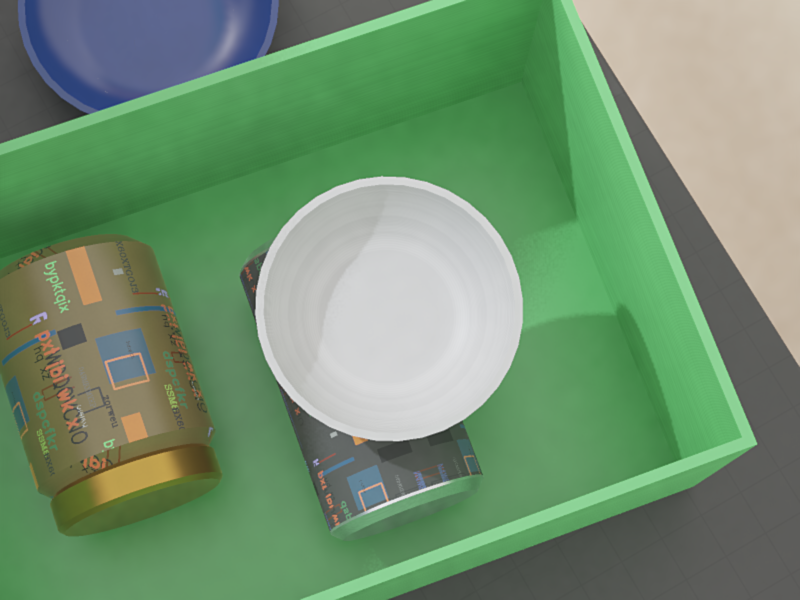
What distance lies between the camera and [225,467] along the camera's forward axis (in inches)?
28.25

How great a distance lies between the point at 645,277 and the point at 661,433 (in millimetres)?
92

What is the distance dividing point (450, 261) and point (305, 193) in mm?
109

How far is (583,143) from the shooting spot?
2.256 ft

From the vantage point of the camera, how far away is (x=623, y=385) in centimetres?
73.0

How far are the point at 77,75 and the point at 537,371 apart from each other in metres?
0.243

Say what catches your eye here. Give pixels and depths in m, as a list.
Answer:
- jar (103,384): 0.650 m

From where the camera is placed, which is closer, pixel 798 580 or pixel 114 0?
pixel 798 580

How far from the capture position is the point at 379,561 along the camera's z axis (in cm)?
71.0

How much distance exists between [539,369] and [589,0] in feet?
1.612

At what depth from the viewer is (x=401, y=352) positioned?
660mm

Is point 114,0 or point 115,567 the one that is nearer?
point 115,567

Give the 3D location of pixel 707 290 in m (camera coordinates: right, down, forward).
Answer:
(0.136, -0.004, 0.744)

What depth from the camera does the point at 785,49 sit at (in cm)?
90.7

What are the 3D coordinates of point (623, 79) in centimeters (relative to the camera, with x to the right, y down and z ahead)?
(15.6, -15.4, 117.4)

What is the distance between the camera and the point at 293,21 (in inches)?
30.30

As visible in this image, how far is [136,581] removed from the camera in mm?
706

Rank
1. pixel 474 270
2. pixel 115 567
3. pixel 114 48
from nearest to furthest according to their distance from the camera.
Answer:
pixel 474 270
pixel 115 567
pixel 114 48
